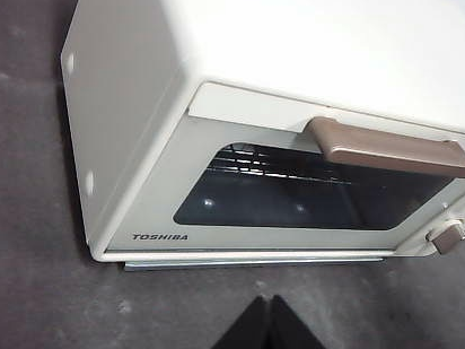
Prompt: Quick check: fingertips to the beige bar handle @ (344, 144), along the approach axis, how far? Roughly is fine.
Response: About 17 centimetres along the axis.

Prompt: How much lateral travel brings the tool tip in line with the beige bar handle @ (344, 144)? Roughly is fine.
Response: Probably 4 centimetres right.

